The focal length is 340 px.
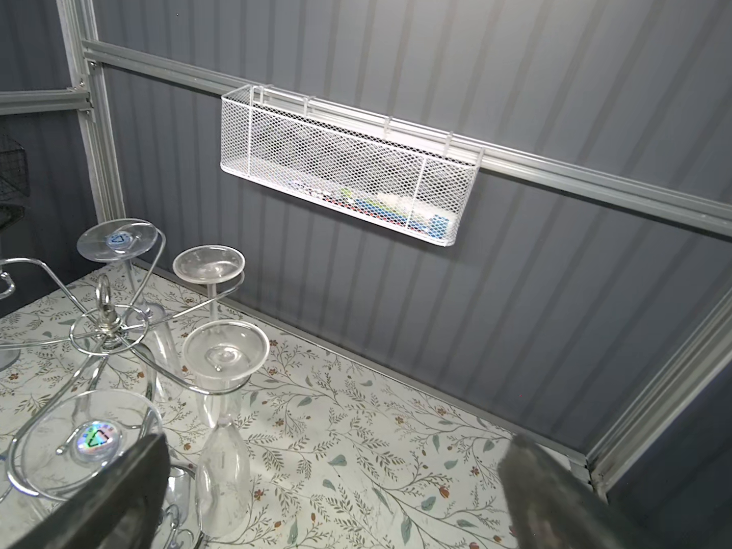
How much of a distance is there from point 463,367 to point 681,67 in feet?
1.753

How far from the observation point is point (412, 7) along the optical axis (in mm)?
477

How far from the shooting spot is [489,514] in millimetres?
565

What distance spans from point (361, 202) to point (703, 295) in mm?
505

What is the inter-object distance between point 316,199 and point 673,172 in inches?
18.92

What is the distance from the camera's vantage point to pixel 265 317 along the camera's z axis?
0.811 meters

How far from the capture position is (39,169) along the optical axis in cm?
65.7

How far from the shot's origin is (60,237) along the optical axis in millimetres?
747

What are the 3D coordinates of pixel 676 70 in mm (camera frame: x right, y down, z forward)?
(369, -230, 435)

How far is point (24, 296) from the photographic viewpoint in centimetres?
70.7

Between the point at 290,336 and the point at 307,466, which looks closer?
the point at 307,466

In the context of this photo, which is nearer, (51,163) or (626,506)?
(626,506)

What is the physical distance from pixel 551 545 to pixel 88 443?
0.244 m

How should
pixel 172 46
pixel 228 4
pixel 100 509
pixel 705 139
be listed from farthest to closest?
pixel 172 46 > pixel 228 4 > pixel 705 139 > pixel 100 509

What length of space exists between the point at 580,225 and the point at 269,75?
556 mm

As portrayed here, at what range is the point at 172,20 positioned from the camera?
58.9cm

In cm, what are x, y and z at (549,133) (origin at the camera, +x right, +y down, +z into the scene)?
(25.6, -18.8, 50.0)

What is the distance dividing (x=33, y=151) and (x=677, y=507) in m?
1.247

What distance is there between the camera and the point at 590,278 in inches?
22.52

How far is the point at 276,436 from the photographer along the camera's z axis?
583 mm

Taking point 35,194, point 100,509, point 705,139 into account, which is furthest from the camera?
point 35,194

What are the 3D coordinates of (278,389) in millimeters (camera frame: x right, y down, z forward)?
(-173, 205, 656)

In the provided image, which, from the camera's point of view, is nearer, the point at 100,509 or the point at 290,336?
the point at 100,509
